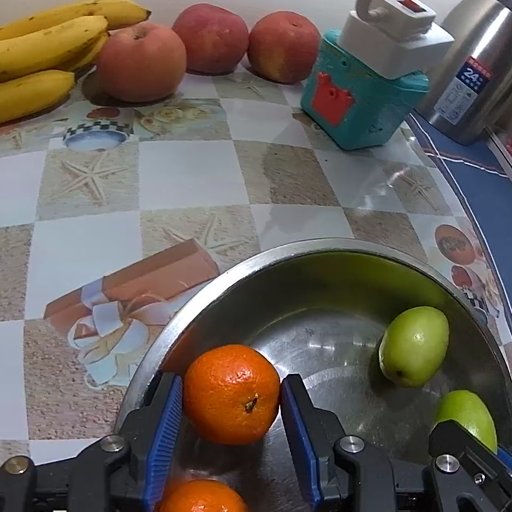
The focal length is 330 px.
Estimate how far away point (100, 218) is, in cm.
17.8
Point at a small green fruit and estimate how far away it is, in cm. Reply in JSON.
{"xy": [412, 349], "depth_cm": 14.5}
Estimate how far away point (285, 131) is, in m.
0.24
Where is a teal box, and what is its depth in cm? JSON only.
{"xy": [359, 106], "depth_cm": 20.4}
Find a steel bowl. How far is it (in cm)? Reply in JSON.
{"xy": [315, 306], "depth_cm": 17.4}
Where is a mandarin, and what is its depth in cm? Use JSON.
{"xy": [232, 388], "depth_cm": 11.2}
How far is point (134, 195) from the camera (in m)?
0.19
